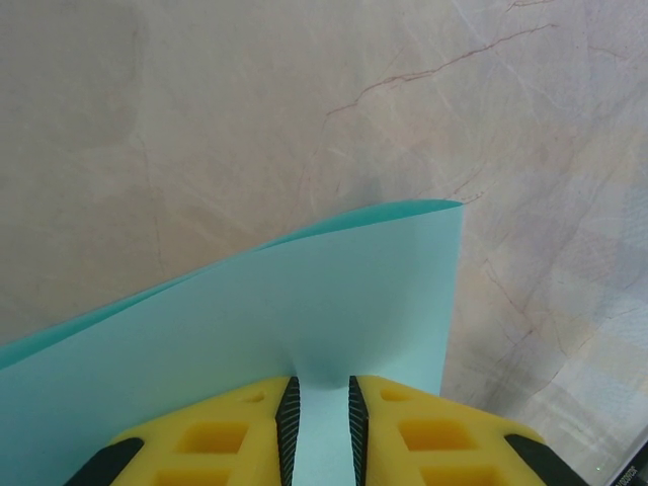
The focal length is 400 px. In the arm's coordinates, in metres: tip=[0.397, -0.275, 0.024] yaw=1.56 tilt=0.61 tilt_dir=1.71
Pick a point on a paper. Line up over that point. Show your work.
Paper: pixel (342, 298)
Spot straight below the gripper: (313, 386)
Offset right in the image ~ 0.008 m
Offset up in the image ~ 0.023 m
Image right, in the arm's axes = (cos(yaw), sin(yaw)) = (cos(1.56), sin(1.56)) = (0.011, 1.000)
Image up, in the arm's axes = (-sin(yaw), cos(yaw)) = (-1.000, 0.011)
Move = offset right * image right + offset up * image up = 0.008 * (0.011, 1.000) + 0.023 * (-1.000, 0.011) = (-0.023, 0.008) m
New position = tip + move = (0.397, -0.275) + (-0.023, 0.008) = (0.374, -0.267) m
Length of the move = sqrt((-0.023)**2 + 0.008**2) = 0.024 m
Lined up before moving (within 0.02 m)? 0.024 >= 0.02, so no
